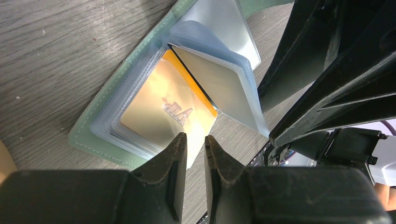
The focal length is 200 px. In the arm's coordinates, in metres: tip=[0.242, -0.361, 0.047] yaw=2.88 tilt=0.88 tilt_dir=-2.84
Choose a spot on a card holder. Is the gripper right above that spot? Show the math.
Card holder: pixel (95, 122)
Spot straight below the gripper: (185, 132)
Gap right in the image ≈ -0.058 m
Gap up in the image ≈ 0.026 m
Image right, in the arm's axes = (cos(yaw), sin(yaw)) = (cos(2.88), sin(2.88)) = (-0.966, 0.259)
Image up, in the arm's axes = (-sin(yaw), cos(yaw)) = (-0.259, -0.966)
Move = gap right · image right + gap up · image up = -0.058 · (-0.966, 0.259) + 0.026 · (-0.259, -0.966) = (0.049, -0.040) m
Target = tip + move = (0.242, -0.361) + (0.049, -0.040) = (0.291, -0.401) m
Length of the move = √(0.049² + (-0.040)²) = 0.063 m
Lined up (within 0.02 m)? 0.063 ≥ 0.02, so no
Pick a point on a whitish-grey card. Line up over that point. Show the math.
Whitish-grey card: pixel (212, 82)
Spot straight below the gripper: (185, 132)
Gap right in the image ≈ 0.003 m
Gap up in the image ≈ 0.044 m
Image right, in the arm's axes = (cos(yaw), sin(yaw)) = (cos(2.88), sin(2.88)) = (-0.966, 0.259)
Image up, in the arm's axes = (-sin(yaw), cos(yaw)) = (-0.259, -0.966)
Move = gap right · image right + gap up · image up = 0.003 · (-0.966, 0.259) + 0.044 · (-0.259, -0.966) = (-0.014, -0.042) m
Target = tip + move = (0.242, -0.361) + (-0.014, -0.042) = (0.228, -0.403) m
Length of the move = √((-0.014)² + (-0.042)²) = 0.044 m
Lined up before moving (within 0.02 m)? 0.044 ≥ 0.02, so no
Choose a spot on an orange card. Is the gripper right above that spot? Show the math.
Orange card: pixel (163, 105)
Spot straight below the gripper: (185, 132)
Gap right in the image ≈ -0.018 m
Gap up in the image ≈ 0.029 m
Image right, in the arm's axes = (cos(yaw), sin(yaw)) = (cos(2.88), sin(2.88)) = (-0.966, 0.259)
Image up, in the arm's axes = (-sin(yaw), cos(yaw)) = (-0.259, -0.966)
Move = gap right · image right + gap up · image up = -0.018 · (-0.966, 0.259) + 0.029 · (-0.259, -0.966) = (0.010, -0.033) m
Target = tip + move = (0.242, -0.361) + (0.010, -0.033) = (0.252, -0.394) m
Length of the move = √(0.010² + (-0.033)²) = 0.034 m
Lined up (within 0.02 m)? 0.034 ≥ 0.02, so no
